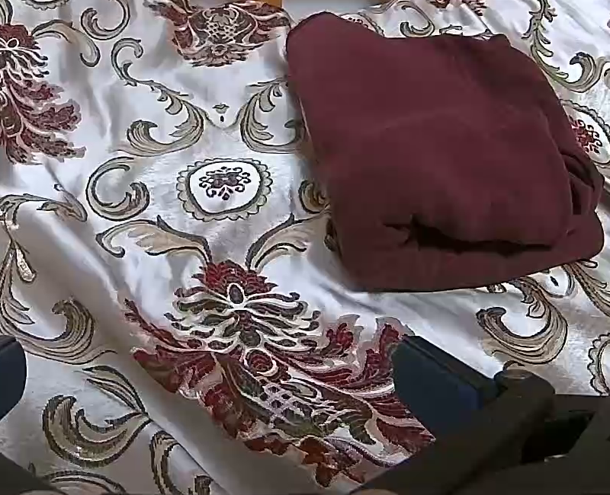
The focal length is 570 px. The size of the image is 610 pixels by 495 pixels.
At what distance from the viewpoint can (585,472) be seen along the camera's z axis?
0.220 feet

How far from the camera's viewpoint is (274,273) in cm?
33.5

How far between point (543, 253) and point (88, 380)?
271 millimetres

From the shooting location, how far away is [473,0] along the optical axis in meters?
0.604

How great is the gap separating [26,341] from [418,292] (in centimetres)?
21.1

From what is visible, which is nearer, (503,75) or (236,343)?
(236,343)

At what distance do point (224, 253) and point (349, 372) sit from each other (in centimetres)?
11.2

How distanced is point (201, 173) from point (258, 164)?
41 mm

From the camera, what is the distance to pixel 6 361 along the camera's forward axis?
0.391 ft

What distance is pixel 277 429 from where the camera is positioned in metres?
0.217

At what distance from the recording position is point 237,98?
482 millimetres

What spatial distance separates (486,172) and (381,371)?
0.443 ft

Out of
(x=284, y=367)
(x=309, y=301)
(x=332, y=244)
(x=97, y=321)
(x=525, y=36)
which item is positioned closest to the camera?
(x=97, y=321)

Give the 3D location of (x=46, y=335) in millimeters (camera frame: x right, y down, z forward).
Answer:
(-120, 43, 248)

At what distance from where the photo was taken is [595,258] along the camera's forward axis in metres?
0.357

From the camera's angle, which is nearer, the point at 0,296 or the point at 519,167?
the point at 0,296

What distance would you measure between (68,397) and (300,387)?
4.02 inches

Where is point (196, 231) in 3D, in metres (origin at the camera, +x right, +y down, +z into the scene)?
(-0.067, -0.009, 0.348)

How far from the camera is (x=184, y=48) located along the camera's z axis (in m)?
0.543

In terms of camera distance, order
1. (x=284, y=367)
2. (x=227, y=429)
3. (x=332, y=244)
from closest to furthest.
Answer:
(x=227, y=429) → (x=284, y=367) → (x=332, y=244)

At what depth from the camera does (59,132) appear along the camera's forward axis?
39.8 cm

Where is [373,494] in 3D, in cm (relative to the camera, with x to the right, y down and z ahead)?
(0.9, 3.1, 6.6)

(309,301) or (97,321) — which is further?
(309,301)
